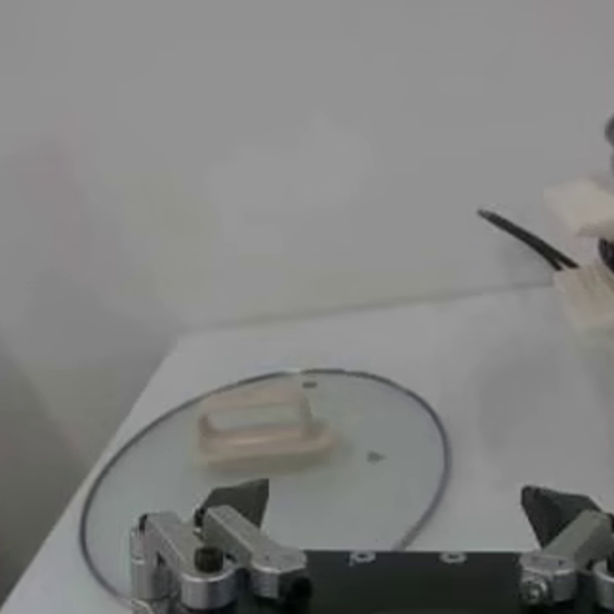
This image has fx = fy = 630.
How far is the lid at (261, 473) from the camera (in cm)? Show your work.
Physical span ≈ 28.4 cm
Endpoints: (85, 506), (447, 440)
Span in the image = √((447 − 85)² + (506 − 440)²) = 368 px
Depth = focal length × physical span / span in the image = 630 × 28.4 / 368 = 48.6 cm
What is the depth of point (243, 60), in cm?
59.8
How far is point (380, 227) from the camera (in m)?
0.672
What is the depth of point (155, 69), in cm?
60.5
